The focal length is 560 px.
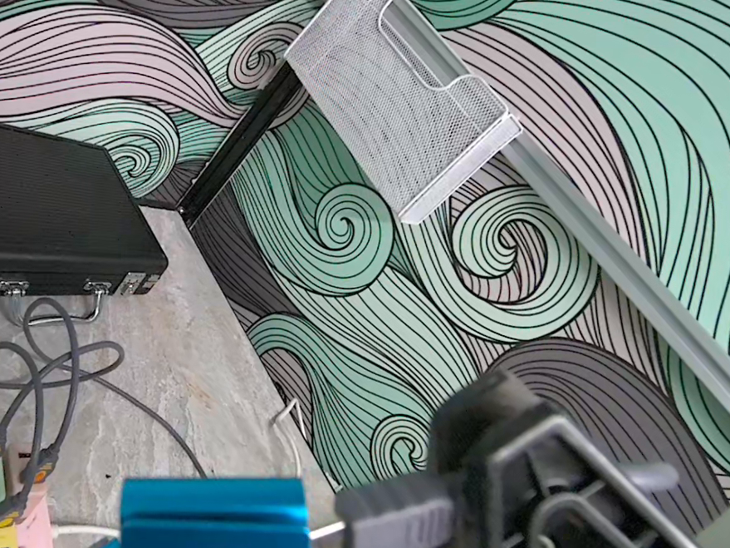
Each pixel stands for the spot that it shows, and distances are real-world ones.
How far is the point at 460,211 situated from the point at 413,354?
0.588 feet

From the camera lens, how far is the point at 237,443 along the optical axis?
643mm

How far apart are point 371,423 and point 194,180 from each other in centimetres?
46.6

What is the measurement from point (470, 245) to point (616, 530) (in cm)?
65.4

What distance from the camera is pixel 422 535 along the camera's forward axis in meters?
0.09

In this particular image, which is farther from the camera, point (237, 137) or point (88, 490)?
point (237, 137)

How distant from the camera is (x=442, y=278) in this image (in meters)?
0.76

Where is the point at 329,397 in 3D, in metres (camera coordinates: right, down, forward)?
(-0.056, 0.167, 0.819)

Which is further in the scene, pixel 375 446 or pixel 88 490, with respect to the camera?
pixel 375 446

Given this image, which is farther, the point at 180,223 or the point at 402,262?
the point at 180,223

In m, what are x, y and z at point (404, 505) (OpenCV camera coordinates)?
(0.005, 0.034, 0.090)

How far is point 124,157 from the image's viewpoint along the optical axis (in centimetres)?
76.9

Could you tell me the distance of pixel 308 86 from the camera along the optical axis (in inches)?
29.21

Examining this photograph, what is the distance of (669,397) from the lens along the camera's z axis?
0.66 m

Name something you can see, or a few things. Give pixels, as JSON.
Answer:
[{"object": "grey cable plug", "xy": [397, 525]}]

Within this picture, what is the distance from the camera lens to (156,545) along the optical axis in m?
0.08

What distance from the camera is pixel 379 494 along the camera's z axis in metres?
0.09

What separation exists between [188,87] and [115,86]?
0.11 meters
